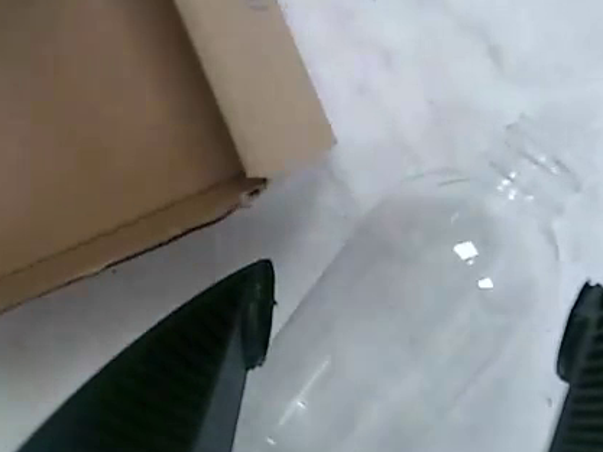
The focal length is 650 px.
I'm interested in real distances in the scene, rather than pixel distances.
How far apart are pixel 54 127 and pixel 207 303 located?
8.9cm

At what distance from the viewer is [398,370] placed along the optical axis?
0.168 m

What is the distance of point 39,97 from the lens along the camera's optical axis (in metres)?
0.184

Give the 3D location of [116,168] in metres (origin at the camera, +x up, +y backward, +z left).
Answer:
(0.016, -0.182, 0.051)

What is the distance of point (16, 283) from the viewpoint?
0.173m

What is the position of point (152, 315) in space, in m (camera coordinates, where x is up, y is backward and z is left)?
(-0.026, -0.188, 0.042)

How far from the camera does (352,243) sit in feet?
0.546

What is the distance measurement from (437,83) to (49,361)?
0.139 metres

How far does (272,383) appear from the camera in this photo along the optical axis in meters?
0.179

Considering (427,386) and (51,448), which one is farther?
(427,386)

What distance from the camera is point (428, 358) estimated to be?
16.6 centimetres

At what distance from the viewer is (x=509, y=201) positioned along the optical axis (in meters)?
0.153

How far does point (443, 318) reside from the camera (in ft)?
0.533

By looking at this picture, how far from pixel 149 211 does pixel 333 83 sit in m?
0.062

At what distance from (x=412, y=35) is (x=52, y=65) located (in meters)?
0.098

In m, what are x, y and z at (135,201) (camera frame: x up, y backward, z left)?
(0.007, -0.181, 0.046)

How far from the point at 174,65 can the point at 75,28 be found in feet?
0.097

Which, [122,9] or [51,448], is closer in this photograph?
[51,448]

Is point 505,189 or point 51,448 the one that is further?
point 505,189

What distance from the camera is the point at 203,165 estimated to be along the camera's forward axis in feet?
0.572

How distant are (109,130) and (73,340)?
6.4 centimetres
